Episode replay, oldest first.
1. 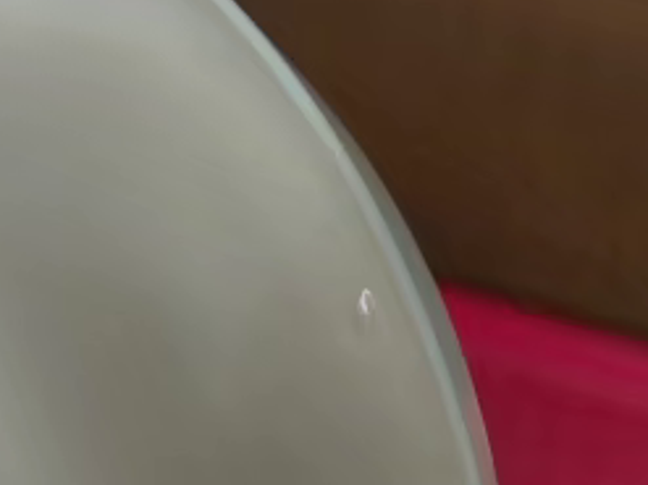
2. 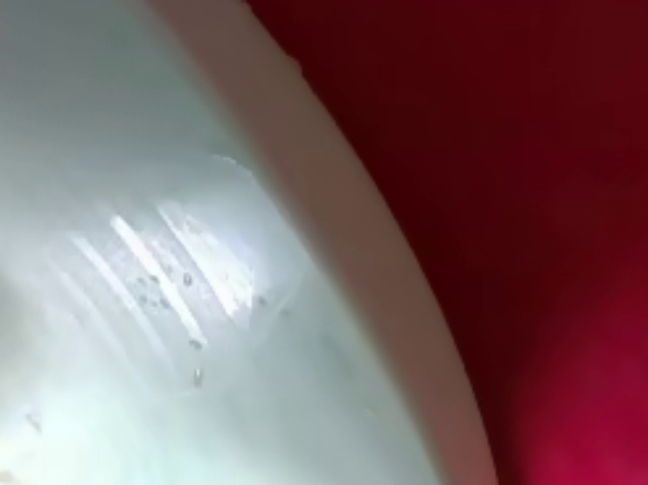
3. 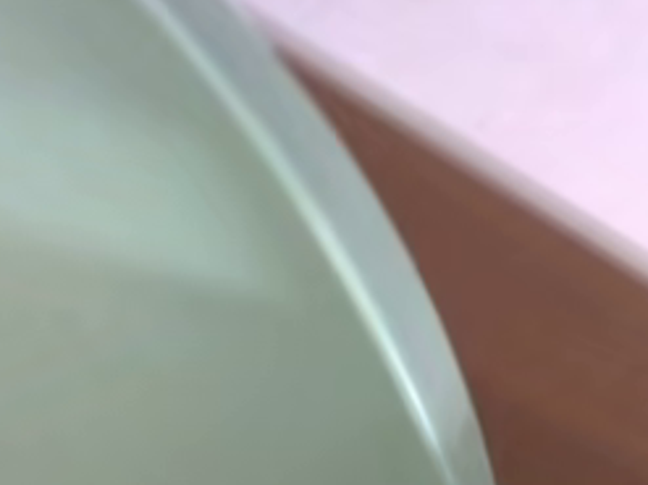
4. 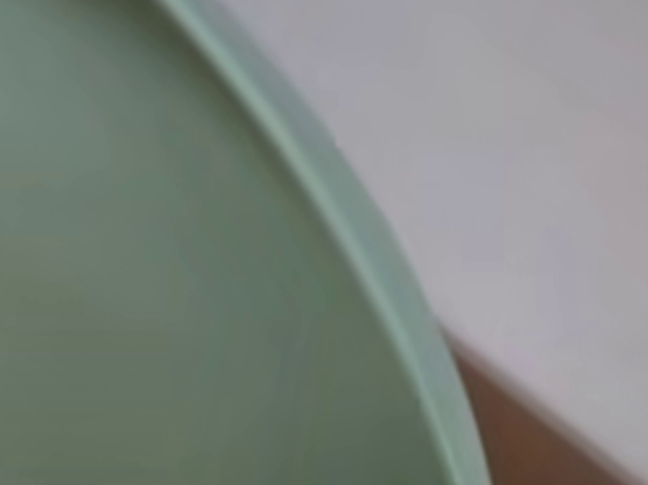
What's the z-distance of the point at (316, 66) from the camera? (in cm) approximately 52.6 cm
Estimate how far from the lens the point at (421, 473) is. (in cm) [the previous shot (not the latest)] approximately 10.3 cm
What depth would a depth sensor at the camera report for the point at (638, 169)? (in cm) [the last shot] approximately 49.8 cm
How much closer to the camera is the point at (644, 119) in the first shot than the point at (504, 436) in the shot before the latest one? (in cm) 5.9 cm
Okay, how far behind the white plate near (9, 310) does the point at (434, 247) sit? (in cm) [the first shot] approximately 20.5 cm
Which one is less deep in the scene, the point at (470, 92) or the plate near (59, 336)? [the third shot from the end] the point at (470, 92)
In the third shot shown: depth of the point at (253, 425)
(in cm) approximately 11.5 cm
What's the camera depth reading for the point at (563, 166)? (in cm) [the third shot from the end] approximately 7.8 cm
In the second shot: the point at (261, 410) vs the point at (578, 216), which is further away the point at (261, 410)
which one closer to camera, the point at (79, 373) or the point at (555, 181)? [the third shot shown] the point at (79, 373)
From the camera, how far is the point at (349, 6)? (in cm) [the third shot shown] approximately 51.4 cm
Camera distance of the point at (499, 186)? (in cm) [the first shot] approximately 36.2 cm
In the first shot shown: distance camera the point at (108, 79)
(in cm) approximately 13.1 cm
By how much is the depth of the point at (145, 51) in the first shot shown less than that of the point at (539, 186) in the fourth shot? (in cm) 39.9 cm
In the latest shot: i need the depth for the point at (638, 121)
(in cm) approximately 48.1 cm
